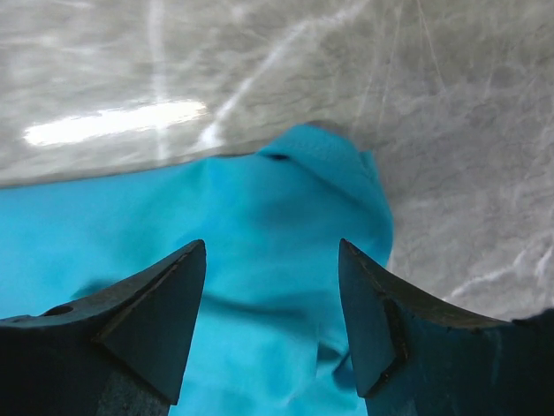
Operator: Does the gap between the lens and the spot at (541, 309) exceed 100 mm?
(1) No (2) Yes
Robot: (2) Yes
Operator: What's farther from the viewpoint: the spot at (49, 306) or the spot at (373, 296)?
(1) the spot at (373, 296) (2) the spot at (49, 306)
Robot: (2) the spot at (49, 306)
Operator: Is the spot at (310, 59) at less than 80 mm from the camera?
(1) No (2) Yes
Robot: (1) No
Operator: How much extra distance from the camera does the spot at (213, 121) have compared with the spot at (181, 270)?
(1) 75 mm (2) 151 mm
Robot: (1) 75 mm
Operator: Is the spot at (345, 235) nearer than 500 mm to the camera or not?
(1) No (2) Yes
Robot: (2) Yes
